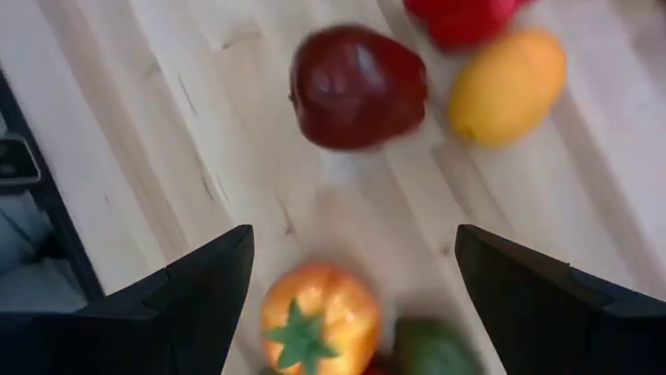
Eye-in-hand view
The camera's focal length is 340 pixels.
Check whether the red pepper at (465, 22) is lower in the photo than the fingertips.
no
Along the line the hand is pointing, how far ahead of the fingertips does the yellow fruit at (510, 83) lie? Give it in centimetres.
10 cm
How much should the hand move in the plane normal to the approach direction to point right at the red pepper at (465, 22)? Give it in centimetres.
right by 7 cm, then up by 7 cm
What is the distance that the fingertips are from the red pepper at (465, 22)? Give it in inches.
6 in
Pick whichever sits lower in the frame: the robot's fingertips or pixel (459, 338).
pixel (459, 338)
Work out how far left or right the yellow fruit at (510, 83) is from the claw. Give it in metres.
right by 0.09 m
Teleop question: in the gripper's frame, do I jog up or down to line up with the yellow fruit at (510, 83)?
up
